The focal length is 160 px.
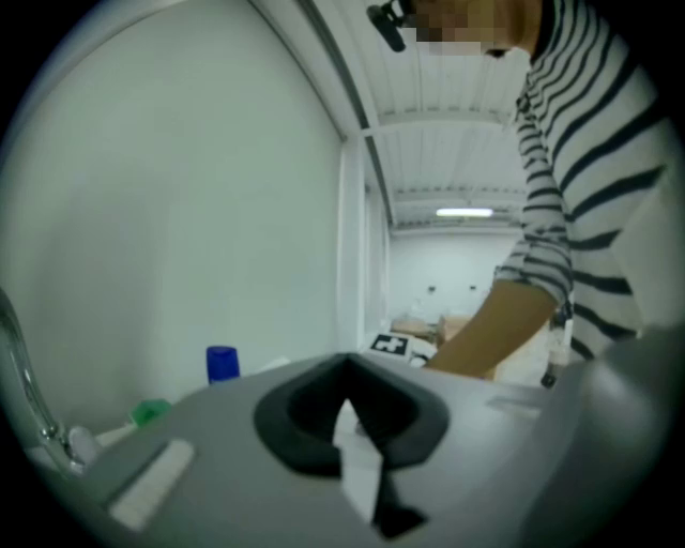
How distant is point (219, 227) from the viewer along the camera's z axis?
15.24 inches

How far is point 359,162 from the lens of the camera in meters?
1.245

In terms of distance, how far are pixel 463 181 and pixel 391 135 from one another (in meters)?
1.477

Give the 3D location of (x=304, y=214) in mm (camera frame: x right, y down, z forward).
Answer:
(-201, -317, 800)

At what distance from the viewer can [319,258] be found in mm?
951

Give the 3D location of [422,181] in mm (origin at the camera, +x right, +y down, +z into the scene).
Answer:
(1251, -1491, 2202)

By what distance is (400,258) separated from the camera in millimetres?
3917

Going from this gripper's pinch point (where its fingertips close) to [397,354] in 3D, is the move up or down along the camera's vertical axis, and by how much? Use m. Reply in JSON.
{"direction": "down", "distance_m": 0.050}

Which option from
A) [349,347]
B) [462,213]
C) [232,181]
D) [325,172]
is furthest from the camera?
[462,213]

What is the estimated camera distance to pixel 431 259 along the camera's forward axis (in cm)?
367.9

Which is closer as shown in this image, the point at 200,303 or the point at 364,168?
the point at 200,303

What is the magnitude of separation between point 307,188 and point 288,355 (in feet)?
2.797

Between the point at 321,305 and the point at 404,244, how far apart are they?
11.569ft

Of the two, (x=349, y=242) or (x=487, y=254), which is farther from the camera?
(x=487, y=254)

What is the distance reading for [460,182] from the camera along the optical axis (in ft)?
6.683

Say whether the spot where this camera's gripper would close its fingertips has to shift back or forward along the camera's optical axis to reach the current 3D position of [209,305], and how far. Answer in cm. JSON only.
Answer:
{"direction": "forward", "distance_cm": 24.7}

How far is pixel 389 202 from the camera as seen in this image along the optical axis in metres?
2.688

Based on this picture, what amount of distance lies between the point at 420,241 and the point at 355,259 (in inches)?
128.93

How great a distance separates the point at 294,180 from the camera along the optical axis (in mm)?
707

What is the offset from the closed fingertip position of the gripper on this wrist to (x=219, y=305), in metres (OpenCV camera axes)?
(-0.354, 0.032, 0.278)

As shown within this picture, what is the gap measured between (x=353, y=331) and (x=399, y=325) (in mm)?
982

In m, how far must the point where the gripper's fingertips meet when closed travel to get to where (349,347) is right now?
1.158

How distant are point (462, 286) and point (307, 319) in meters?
4.020

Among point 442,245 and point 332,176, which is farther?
point 442,245

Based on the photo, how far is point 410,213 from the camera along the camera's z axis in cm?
325.9

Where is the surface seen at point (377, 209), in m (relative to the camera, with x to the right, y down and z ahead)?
(0.469, -0.911, 2.104)

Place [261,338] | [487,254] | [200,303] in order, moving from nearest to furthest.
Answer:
1. [200,303]
2. [261,338]
3. [487,254]
